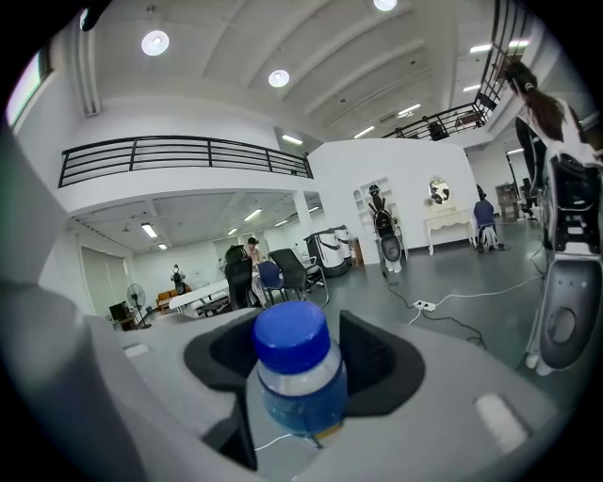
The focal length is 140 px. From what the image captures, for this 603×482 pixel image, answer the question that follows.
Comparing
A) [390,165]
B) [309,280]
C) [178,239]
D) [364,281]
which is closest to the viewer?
[309,280]

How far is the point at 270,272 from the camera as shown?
246.8cm

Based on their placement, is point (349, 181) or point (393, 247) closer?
point (393, 247)

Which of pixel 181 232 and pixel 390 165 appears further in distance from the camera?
pixel 181 232

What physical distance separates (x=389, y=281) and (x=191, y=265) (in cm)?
777.3

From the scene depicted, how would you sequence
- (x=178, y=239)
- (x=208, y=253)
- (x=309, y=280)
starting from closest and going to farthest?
(x=309, y=280) < (x=178, y=239) < (x=208, y=253)

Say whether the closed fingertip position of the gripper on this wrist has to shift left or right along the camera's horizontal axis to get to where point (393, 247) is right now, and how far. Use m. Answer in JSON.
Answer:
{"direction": "right", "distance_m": 1.576}

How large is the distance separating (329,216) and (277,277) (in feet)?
8.78

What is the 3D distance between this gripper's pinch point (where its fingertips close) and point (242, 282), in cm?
151.1

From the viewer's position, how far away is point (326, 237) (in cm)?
317.4

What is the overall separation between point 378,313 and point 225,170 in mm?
3470

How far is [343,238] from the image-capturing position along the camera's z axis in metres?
3.68

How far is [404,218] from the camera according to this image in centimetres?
294.9

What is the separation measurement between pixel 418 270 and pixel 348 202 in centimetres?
251.4

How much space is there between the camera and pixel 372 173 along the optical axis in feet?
10.53

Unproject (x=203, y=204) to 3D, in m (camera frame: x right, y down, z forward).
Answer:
(-2.592, -0.957, 3.261)

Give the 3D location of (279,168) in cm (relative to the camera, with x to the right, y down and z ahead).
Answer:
(-63.2, -210.3, 380.7)

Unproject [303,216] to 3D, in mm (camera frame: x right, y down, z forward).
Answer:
(70, -698, 3934)

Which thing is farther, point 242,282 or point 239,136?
point 239,136

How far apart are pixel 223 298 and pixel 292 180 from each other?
11.024 ft

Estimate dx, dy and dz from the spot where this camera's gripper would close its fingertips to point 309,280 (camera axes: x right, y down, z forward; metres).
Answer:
(0.122, 0.501, 1.858)

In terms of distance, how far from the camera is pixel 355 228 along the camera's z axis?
382.4cm

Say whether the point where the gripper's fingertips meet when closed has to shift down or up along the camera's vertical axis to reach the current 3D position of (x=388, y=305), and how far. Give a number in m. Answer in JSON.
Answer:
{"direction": "down", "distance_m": 0.731}

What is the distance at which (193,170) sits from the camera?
2052 millimetres

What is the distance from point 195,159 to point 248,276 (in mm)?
2639

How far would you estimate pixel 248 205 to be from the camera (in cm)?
449.4

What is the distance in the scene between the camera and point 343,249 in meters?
3.63
